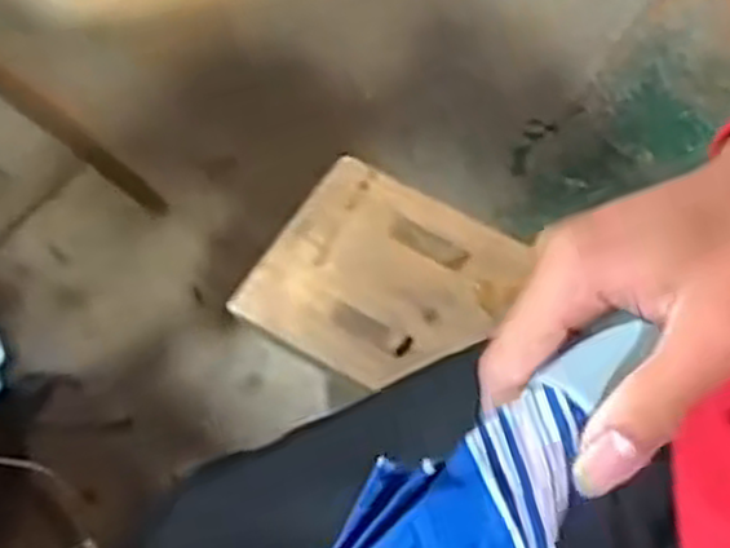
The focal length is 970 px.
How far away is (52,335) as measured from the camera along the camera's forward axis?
1.418 metres

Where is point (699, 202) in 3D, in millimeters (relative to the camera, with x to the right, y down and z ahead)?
(117, -25, 326)

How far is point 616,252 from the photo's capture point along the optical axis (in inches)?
12.22

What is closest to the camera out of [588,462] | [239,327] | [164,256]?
[588,462]

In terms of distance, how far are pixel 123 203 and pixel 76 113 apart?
14.2cm

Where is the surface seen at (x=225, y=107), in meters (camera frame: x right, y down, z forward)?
(-0.201, -0.248, 1.496)

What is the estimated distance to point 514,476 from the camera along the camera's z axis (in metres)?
0.291

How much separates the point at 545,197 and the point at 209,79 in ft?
1.777

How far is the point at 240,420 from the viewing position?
50.36 inches

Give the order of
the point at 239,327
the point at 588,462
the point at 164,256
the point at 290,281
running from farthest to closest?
the point at 164,256 → the point at 239,327 → the point at 290,281 → the point at 588,462

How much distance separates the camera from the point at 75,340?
1437 millimetres

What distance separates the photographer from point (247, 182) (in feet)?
4.540

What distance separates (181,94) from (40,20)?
0.228 meters

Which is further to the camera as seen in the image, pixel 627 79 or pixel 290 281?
pixel 627 79

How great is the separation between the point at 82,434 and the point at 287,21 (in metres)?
0.683

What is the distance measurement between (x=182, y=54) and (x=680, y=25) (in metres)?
0.752

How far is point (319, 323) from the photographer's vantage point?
662 mm

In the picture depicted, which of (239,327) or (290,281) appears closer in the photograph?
(290,281)

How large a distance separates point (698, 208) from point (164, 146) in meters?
1.207

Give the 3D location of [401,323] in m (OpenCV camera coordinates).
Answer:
(0.025, 0.033, 0.655)

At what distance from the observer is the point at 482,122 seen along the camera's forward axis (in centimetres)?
137.6

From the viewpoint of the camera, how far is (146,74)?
149.4 cm
